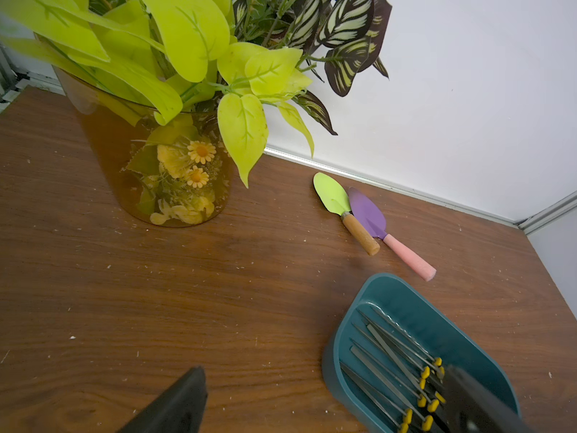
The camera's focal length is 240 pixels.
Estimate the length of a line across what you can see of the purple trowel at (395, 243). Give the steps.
Actual span ≈ 20.4 cm
Edge pixels: (348, 193), (429, 280)
Apparent span = sqrt((429 - 348)^2 + (280 - 193)^2) = 119 px
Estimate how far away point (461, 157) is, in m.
0.535
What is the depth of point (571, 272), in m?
0.632
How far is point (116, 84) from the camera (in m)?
0.174
